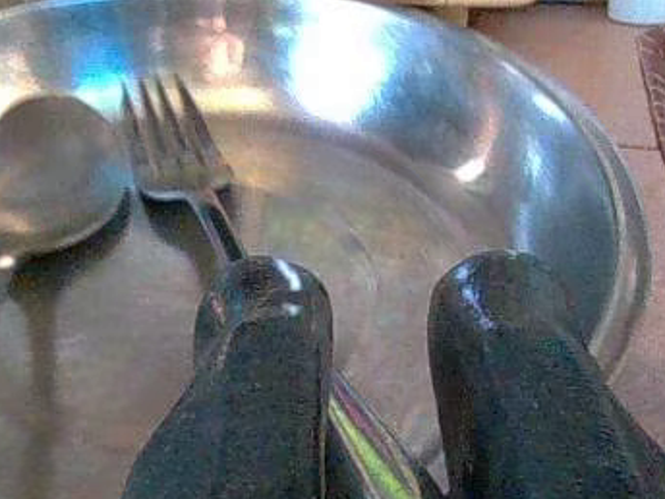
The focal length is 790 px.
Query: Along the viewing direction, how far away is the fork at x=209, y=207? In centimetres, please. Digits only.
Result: 19.6
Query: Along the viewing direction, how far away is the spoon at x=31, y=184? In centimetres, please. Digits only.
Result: 19.6
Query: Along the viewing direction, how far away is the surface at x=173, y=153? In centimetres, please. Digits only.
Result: 21.1
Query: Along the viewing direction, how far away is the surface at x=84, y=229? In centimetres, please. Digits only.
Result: 18.9
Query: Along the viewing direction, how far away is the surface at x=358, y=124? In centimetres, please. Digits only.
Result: 21.7
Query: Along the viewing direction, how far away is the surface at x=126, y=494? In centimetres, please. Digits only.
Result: 6.5
